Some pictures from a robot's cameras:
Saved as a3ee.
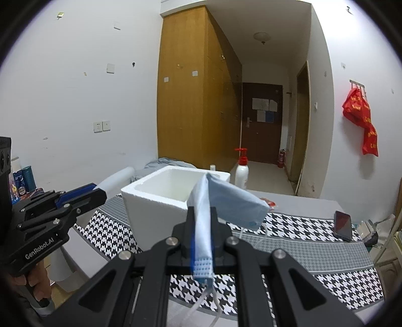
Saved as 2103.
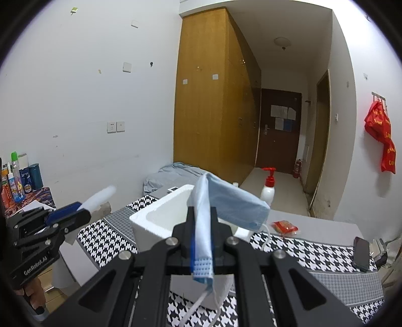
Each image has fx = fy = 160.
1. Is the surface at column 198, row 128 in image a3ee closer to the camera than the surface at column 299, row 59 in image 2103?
Yes
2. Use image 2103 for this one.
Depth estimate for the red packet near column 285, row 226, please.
0.41 m
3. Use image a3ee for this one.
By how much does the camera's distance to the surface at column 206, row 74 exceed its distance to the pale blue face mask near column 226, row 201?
1.28 m
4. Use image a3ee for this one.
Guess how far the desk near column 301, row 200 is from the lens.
0.53 m
